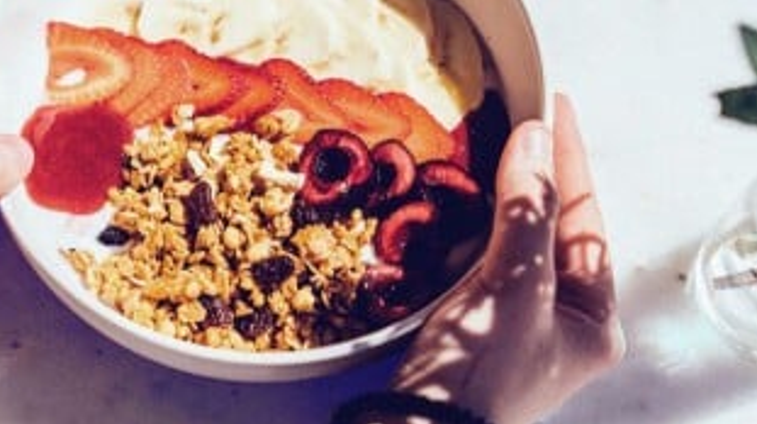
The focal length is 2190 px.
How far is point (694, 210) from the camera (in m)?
0.70
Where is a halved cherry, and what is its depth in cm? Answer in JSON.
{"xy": [334, 166], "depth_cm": 67.8}
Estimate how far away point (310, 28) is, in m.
0.69
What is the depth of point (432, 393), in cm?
64.9
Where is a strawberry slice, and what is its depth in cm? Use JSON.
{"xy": [366, 110], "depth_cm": 68.4}
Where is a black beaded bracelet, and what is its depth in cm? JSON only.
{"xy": [432, 413], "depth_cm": 63.9}
